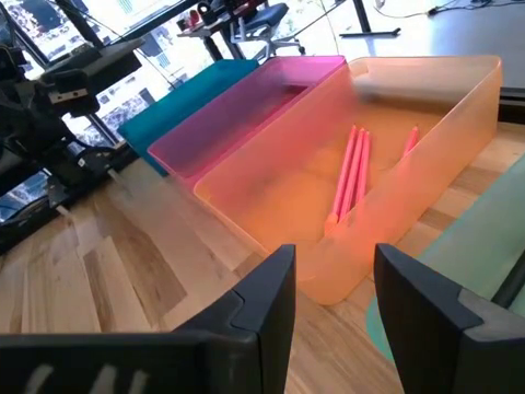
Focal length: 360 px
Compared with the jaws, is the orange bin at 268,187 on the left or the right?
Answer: Should be left.
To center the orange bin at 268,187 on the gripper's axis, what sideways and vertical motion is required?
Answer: Aligning the claw with the orange bin at 268,187 in the gripper frame takes 5.4 cm left and 7.9 cm down.
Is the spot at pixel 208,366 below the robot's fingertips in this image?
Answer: Yes.
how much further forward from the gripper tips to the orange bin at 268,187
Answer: Close to 30.0 cm.
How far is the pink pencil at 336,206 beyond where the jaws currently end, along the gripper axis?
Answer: 22.0 cm along the approach axis.
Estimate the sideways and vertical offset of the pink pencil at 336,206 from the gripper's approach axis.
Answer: Move the gripper 1.9 cm right and 7.1 cm down.
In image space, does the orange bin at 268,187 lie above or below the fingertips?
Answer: The orange bin at 268,187 appears above the fingertips in the photo.
